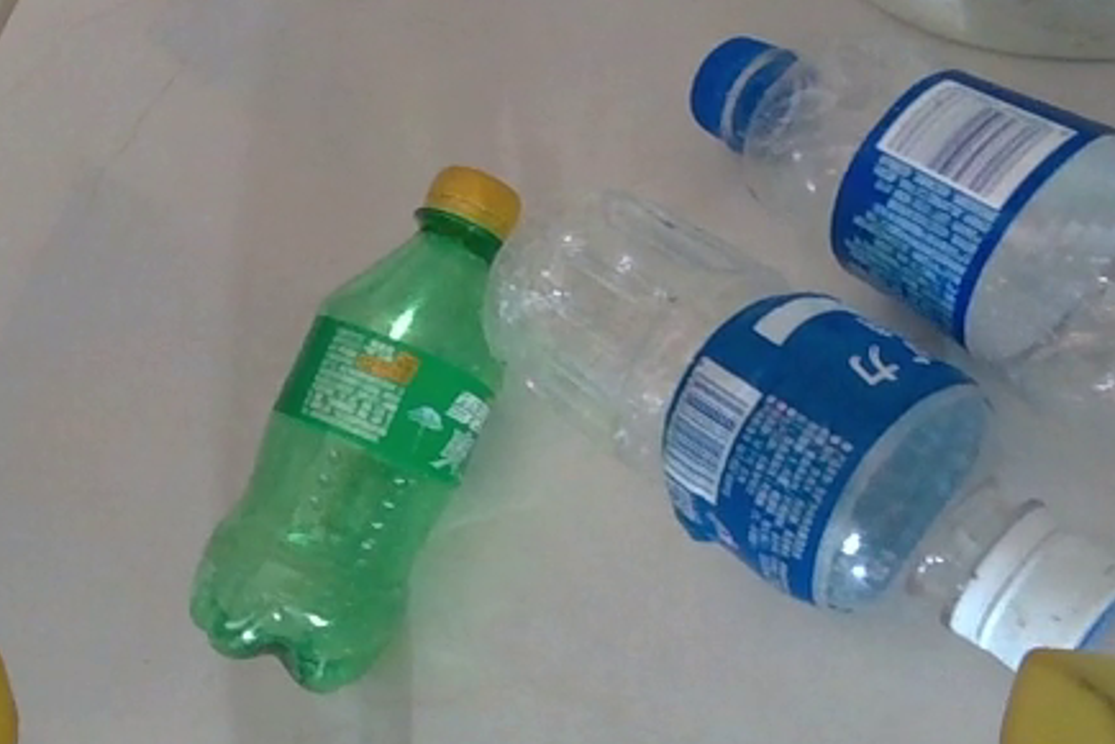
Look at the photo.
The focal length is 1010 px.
The blue-labelled bottle at (808, 452) — how wide is it in reality in cm? -> Somewhere near 5.9 cm.
longest dimension the blue-labelled bottle at (808, 452)
In cm, please. -> 16.2 cm, roughly.
Compare the blue-labelled bottle at (808, 452) with the green bottle at (349, 439): which one is closer to the camera? -> It looks like the blue-labelled bottle is nearer.
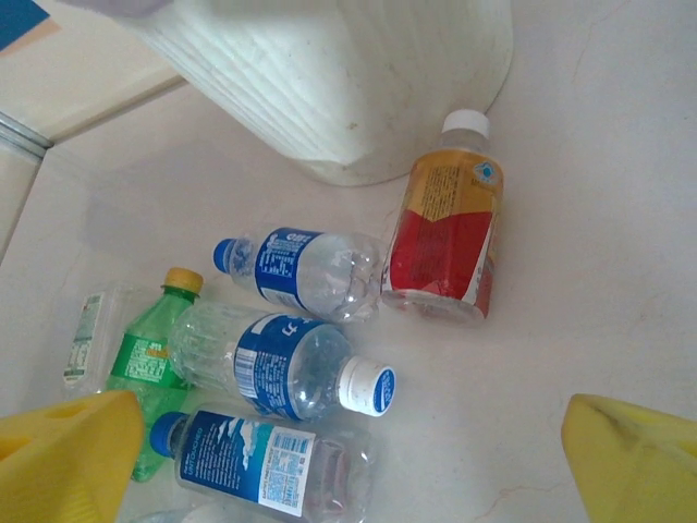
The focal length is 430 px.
The red-labelled amber bottle — how wide is it in reality in cm? -> Somewhere near 5.4 cm.
longest dimension the red-labelled amber bottle
In cm, please. -> 13.1 cm, roughly.
